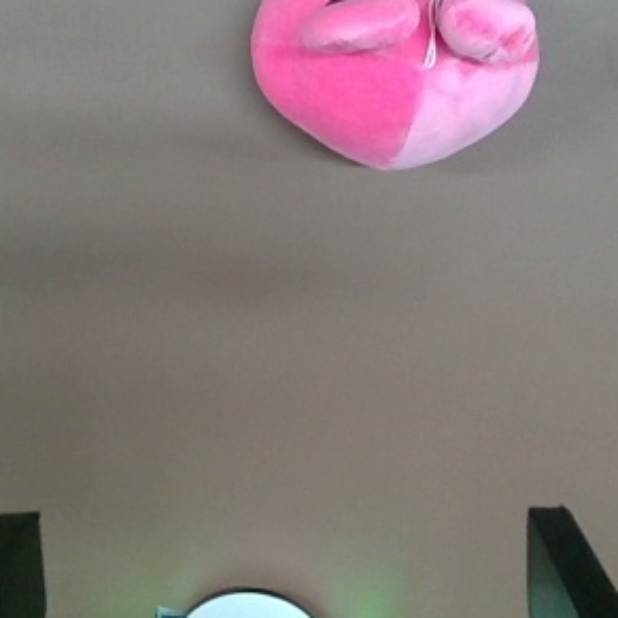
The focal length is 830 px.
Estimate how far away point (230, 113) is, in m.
0.63
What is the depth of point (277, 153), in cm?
64.1
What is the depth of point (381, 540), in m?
0.73
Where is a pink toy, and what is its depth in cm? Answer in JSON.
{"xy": [391, 49], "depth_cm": 46.5}
